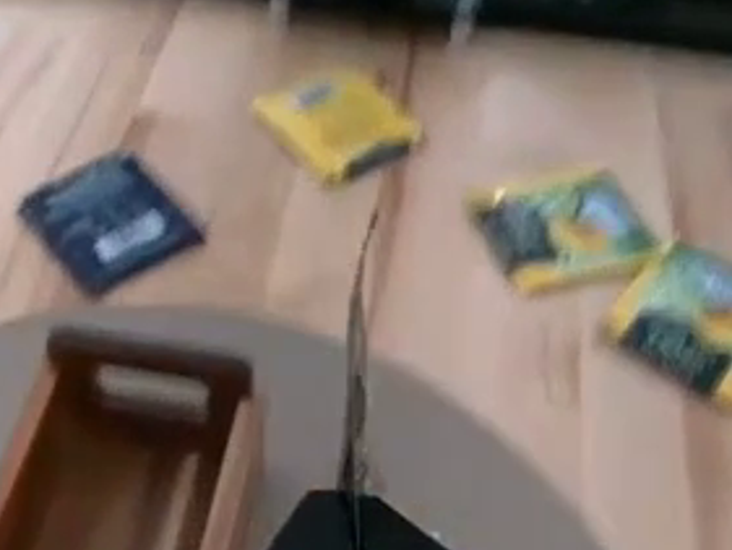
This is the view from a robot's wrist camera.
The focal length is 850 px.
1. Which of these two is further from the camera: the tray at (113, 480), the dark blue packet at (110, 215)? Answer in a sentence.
Of the tray at (113, 480) and the dark blue packet at (110, 215), the one sitting further away is the dark blue packet.
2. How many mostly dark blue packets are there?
There is one dark blue packet.
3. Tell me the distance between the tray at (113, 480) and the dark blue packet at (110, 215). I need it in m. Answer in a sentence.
A string stretched from the tray at (113, 480) to the dark blue packet at (110, 215) would measure 0.146 m.
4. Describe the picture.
Small flat packets lie spread out on a light wooden surface, with a brown open box with a handle slot in the lower left.
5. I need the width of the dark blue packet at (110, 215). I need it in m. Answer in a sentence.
The width across the dark blue packet at (110, 215) works out to 0.065 m.
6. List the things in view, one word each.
packets, box, surface, gripper
